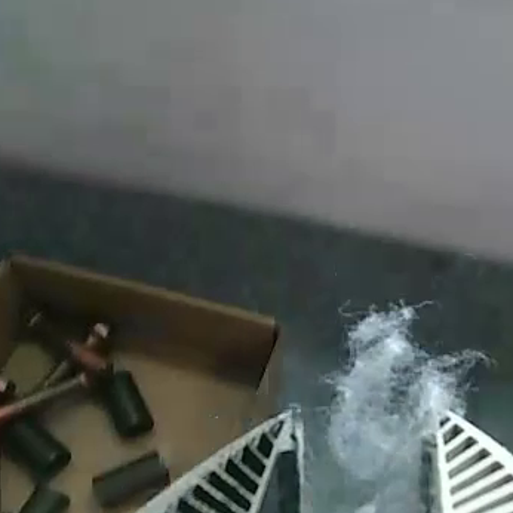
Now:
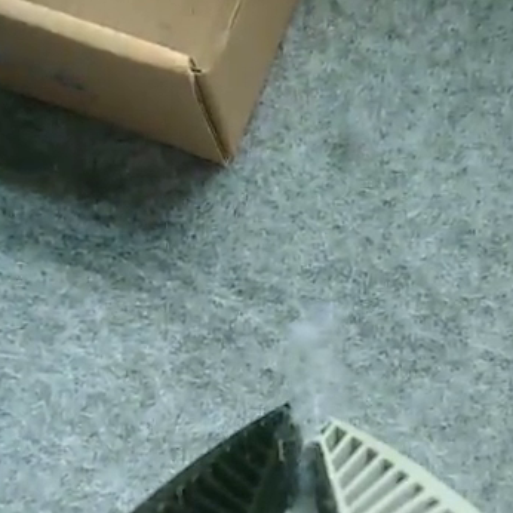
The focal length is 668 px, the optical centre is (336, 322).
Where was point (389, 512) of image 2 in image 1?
on the gripper
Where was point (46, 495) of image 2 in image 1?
out of view
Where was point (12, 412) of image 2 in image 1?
out of view
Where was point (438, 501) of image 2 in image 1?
on the gripper
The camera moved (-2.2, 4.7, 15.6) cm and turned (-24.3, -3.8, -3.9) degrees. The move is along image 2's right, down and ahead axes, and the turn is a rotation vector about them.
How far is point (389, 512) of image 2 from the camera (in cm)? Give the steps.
Match in image 1: it moves with the camera, so can't triangulate
Depth: about 10.3 cm
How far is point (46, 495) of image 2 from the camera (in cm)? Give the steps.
Match in image 1: out of view, so can't triangulate
Depth: about 17.7 cm
